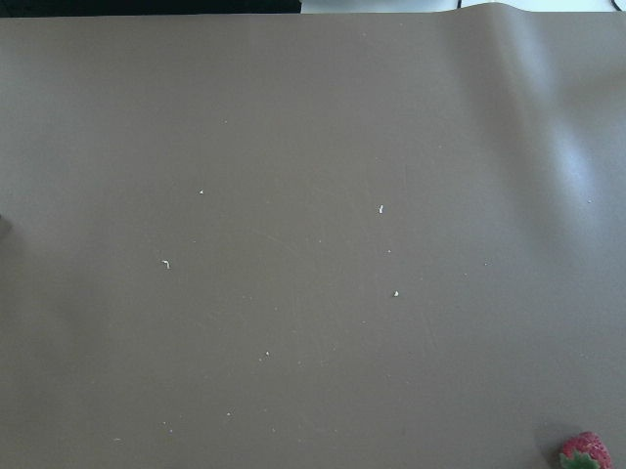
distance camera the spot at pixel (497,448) 0.330 meters from the camera.
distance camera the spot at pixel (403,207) 0.380 meters from the camera.
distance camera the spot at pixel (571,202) 0.401 meters from the camera.
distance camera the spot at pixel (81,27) 0.397 meters from the camera.
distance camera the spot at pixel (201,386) 0.319 meters from the camera.
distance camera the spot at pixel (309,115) 0.397 meters from the camera.
